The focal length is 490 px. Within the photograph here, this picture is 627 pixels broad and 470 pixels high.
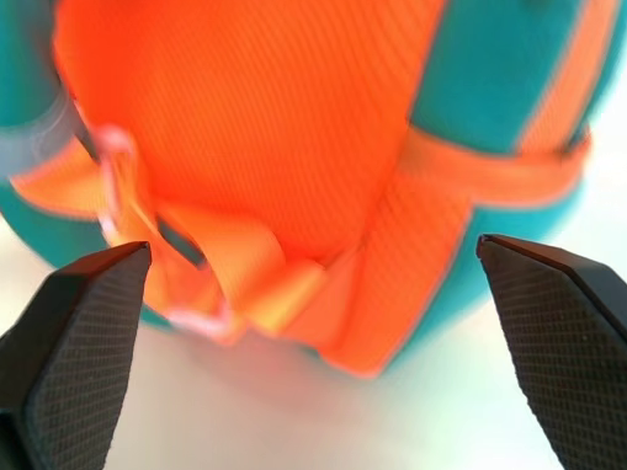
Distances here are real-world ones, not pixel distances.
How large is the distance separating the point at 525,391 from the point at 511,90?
5.8 cm

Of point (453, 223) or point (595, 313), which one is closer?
point (595, 313)

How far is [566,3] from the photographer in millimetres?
84

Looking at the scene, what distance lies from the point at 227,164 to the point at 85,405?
76 millimetres

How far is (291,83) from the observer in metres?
0.110

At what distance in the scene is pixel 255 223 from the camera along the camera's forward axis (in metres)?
0.135

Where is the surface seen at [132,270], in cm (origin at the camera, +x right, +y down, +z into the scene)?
(-3.5, 0.7, 9.2)

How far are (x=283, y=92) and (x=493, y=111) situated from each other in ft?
0.150

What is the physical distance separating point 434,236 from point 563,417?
45mm

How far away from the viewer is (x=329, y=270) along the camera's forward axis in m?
0.132

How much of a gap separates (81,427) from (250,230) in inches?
2.89

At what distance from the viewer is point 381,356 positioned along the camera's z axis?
145 millimetres

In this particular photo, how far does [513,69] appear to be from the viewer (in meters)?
0.095

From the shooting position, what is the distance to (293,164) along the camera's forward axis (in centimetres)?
12.2

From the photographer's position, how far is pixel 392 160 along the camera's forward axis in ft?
0.365

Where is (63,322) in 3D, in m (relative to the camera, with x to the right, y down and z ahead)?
(-0.034, 0.012, 0.064)

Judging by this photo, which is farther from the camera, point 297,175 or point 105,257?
point 297,175

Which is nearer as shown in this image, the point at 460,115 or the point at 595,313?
the point at 595,313

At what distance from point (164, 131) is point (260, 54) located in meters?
0.038

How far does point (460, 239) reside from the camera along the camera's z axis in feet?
0.369

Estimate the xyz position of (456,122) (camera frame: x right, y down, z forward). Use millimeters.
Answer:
(28, -23, 99)
